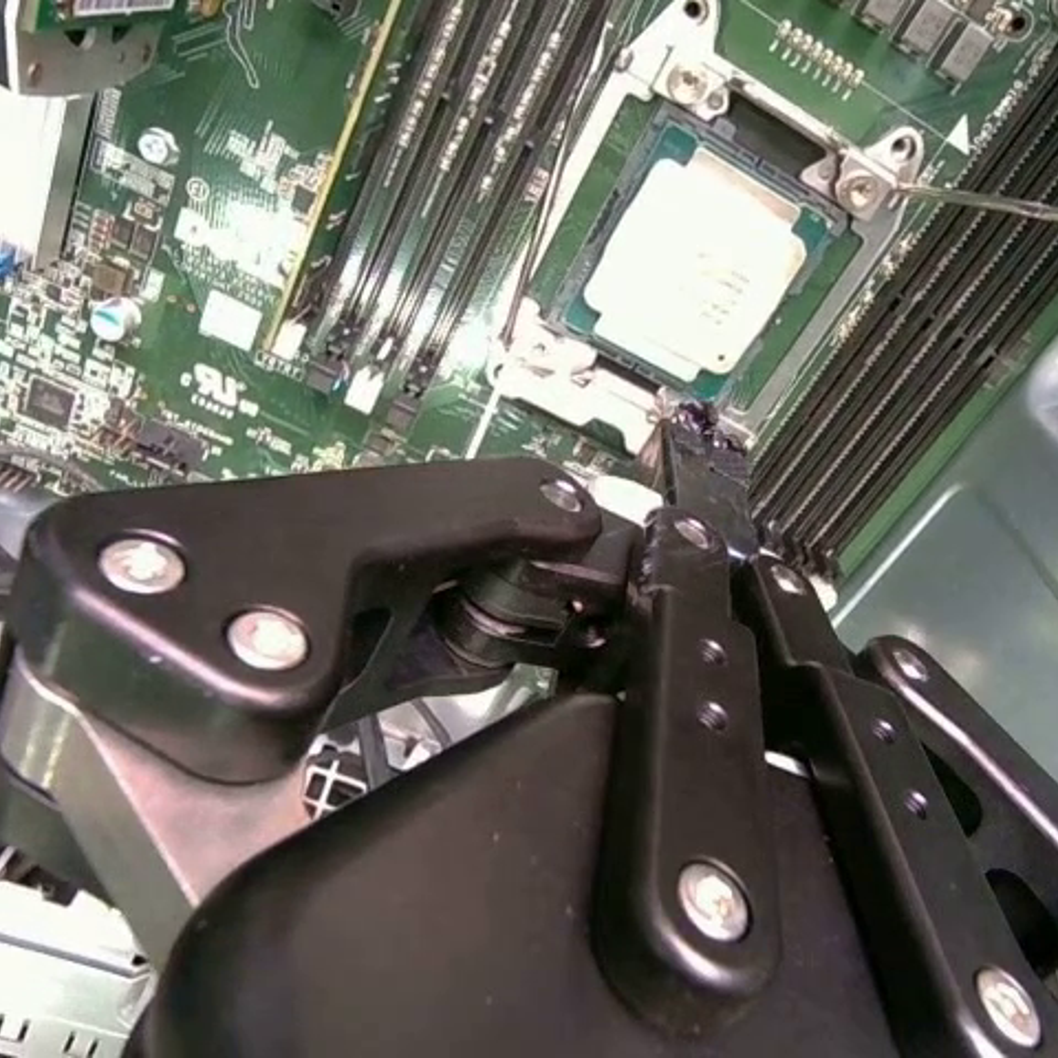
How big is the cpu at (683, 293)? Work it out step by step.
True size ≈ 4.9 cm
Edge pixels: (648, 362), (746, 174)
Size in the image = √((746 − 648)² + (362 − 174)²) = 212 px
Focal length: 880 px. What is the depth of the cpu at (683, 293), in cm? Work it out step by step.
Distance = focal length × true size ÷ size in the image = 880 × 4.9 ÷ 212 = 20.3 cm
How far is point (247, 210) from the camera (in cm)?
20.5
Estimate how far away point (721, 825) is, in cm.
7.1
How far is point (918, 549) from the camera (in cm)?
24.3
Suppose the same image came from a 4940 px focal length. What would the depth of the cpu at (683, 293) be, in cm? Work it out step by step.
Distance = focal length × true size ÷ size in the image = 4940 × 4.9 ÷ 212 = 114.2 cm
